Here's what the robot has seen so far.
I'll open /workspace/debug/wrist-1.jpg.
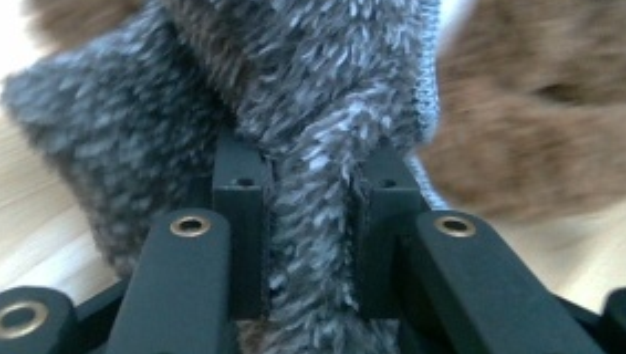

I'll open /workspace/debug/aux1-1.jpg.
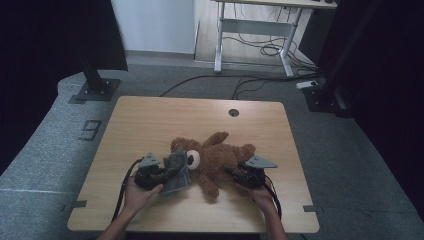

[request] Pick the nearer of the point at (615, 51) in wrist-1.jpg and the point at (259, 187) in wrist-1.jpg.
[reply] the point at (259, 187) in wrist-1.jpg
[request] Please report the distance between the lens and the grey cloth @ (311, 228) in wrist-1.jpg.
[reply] 90 millimeters
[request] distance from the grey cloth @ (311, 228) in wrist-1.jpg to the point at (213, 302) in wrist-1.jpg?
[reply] 32 millimeters
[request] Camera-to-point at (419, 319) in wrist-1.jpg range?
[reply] 78 millimeters
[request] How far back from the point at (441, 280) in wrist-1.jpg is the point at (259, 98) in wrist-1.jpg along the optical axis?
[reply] 29 millimeters
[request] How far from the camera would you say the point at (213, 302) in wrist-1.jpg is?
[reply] 60 millimeters
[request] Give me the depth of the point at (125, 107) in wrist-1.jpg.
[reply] 110 millimeters
